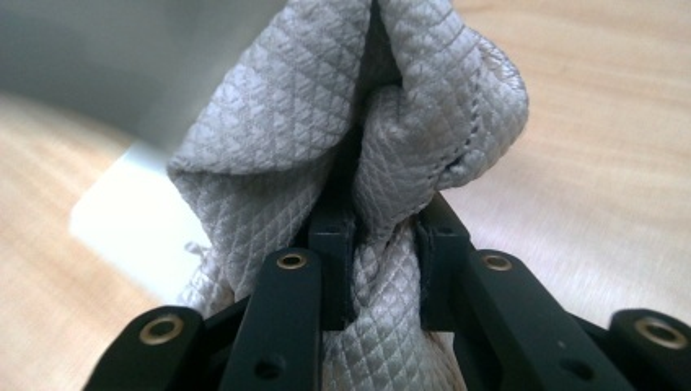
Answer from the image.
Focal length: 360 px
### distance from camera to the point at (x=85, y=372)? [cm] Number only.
10.7

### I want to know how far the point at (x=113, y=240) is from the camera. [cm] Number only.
12.5

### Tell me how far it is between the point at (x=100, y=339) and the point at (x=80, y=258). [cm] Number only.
3.1

